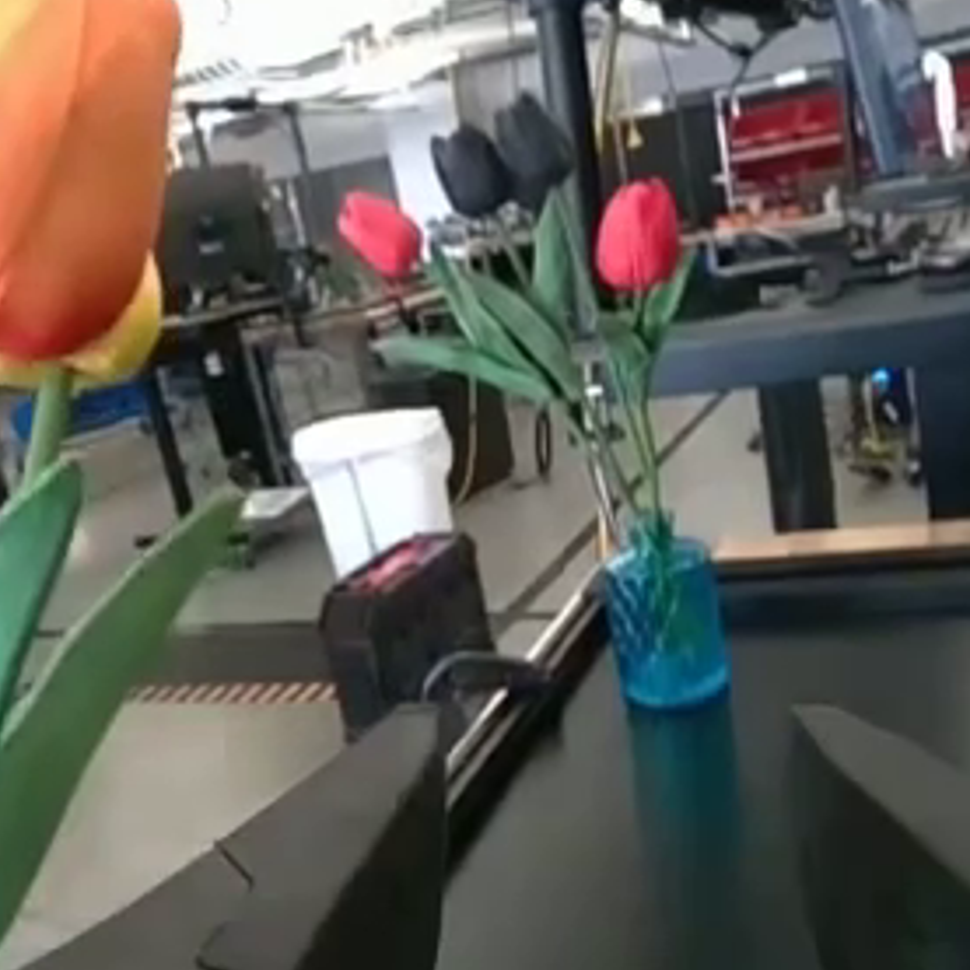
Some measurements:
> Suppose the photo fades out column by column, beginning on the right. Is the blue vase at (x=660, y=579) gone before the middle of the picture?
Yes.
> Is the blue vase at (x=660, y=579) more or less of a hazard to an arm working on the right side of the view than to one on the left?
More.
